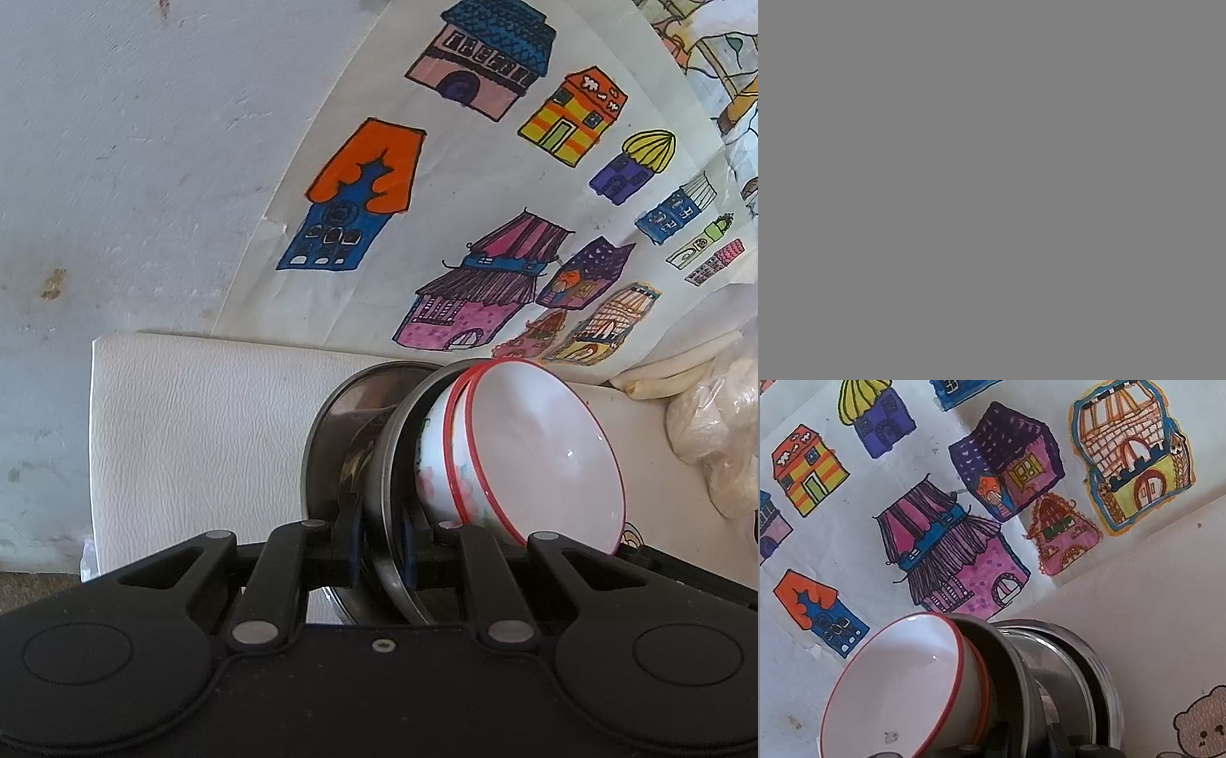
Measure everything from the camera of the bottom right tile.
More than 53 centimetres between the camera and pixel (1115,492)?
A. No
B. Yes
A
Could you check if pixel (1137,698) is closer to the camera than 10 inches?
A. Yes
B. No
A
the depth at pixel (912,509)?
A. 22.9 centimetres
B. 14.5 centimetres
A
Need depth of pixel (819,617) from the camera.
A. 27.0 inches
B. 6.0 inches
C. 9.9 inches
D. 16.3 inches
C
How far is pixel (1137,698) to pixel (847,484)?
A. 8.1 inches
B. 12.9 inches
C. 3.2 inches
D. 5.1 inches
A
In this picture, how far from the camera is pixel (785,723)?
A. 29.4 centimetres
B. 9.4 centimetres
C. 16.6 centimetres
A
